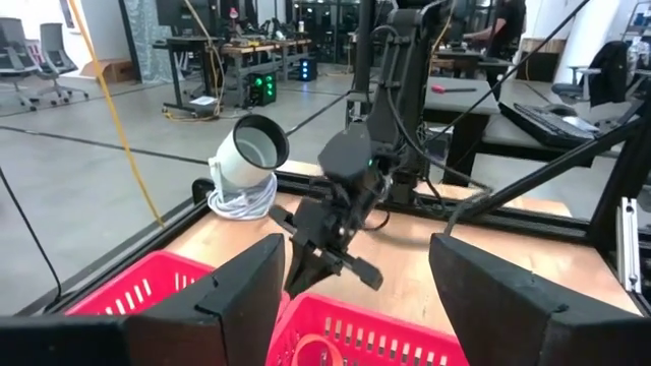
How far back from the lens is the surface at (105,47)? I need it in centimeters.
532
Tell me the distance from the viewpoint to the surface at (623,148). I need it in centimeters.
52
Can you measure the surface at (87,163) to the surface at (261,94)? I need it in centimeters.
258
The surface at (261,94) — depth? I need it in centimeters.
493
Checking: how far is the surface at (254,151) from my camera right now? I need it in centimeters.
64
